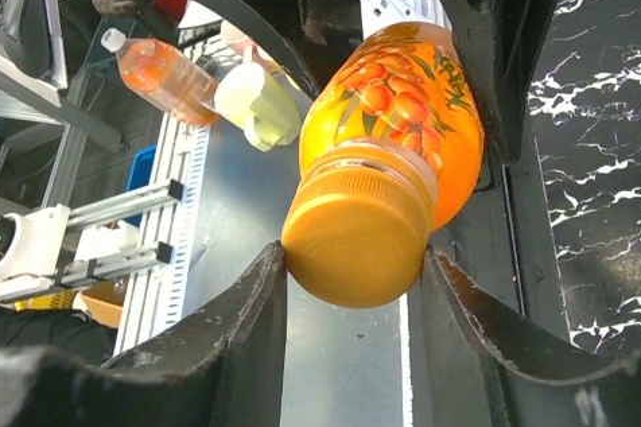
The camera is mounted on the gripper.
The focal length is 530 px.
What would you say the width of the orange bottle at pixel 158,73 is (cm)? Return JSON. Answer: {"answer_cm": 9.2}
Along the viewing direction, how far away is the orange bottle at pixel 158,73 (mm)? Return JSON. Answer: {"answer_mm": 785}
